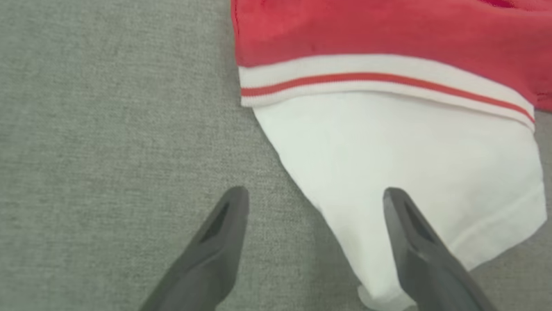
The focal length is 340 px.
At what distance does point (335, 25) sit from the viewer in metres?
0.141

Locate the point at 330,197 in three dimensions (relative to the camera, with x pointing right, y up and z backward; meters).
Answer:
(0.023, -0.018, -0.137)

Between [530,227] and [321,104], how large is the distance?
11.2 centimetres

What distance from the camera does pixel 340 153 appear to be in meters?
0.145

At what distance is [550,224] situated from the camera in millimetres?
161

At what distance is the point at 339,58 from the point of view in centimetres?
14.8

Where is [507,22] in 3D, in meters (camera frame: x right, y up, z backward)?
(0.120, 0.069, -0.167)

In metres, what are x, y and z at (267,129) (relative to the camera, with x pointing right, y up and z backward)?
(-0.003, 0.011, -0.148)

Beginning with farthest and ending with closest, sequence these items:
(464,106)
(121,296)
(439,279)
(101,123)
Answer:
(464,106) → (101,123) → (121,296) → (439,279)

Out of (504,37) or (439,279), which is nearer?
(439,279)

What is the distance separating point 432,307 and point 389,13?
4.87 inches

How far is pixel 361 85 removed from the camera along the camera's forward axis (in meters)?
0.154

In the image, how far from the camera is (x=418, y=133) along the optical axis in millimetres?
153

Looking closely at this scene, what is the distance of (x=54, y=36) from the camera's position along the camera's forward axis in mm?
155

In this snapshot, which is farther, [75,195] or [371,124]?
[371,124]

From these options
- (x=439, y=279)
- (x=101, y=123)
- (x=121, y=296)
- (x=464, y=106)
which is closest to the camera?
(x=439, y=279)

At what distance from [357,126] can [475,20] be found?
0.272 feet

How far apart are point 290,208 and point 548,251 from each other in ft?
0.446

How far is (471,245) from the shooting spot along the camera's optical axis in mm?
137

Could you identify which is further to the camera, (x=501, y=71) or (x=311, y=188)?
(x=501, y=71)

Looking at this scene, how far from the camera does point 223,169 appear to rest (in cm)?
13.9

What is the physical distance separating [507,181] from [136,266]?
0.527ft
